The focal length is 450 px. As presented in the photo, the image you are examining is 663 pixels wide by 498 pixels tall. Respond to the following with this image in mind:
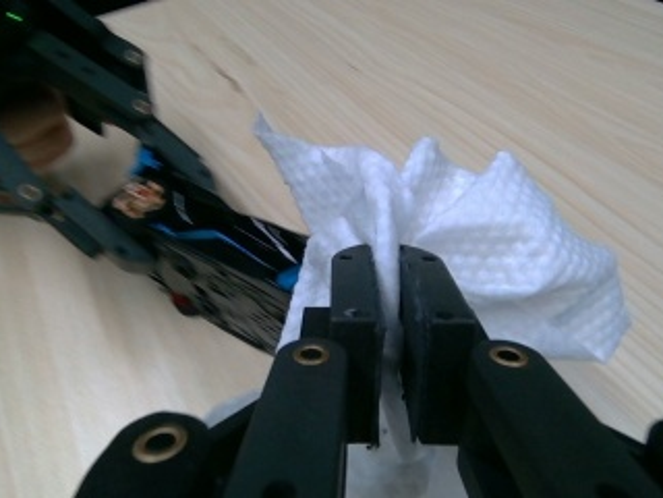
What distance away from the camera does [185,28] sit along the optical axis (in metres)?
0.393

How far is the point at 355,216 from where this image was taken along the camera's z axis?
10.6cm

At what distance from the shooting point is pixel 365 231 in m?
0.104

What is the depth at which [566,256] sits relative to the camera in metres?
0.100

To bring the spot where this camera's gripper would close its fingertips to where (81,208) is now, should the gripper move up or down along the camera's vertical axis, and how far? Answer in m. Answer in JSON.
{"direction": "up", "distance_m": 0.021}

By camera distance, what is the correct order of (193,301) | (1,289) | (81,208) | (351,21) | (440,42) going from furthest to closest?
(351,21) > (440,42) > (1,289) > (193,301) > (81,208)

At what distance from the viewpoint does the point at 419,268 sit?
0.289 ft

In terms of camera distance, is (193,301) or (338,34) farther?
(338,34)

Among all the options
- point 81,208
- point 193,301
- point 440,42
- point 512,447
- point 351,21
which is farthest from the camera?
point 351,21

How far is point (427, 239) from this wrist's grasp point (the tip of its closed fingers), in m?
0.017

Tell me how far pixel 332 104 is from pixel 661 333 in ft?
0.732

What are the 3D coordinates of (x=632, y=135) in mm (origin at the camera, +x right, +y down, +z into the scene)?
(178, -67, 261)

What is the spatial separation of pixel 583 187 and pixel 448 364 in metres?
0.208

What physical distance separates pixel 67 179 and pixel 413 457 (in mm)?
268

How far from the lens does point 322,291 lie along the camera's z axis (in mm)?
102

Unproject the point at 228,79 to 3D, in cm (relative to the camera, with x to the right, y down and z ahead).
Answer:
(-7.5, -12.4, 33.2)

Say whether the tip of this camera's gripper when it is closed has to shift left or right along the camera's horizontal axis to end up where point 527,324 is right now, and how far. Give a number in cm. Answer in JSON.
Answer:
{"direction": "right", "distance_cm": 3.8}

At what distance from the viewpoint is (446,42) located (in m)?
0.346

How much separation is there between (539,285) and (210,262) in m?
0.102

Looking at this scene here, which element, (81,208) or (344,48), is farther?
(344,48)

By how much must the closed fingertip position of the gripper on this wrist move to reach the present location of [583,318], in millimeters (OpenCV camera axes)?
(53, 11, 0)

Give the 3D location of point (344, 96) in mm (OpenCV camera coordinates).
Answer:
(9, -104, 307)

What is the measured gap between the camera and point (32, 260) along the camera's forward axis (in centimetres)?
23.2

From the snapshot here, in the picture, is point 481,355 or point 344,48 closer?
point 481,355

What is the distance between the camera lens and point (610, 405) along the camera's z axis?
0.166 metres

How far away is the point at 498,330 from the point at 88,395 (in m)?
0.163

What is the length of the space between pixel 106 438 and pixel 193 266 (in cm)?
7.6
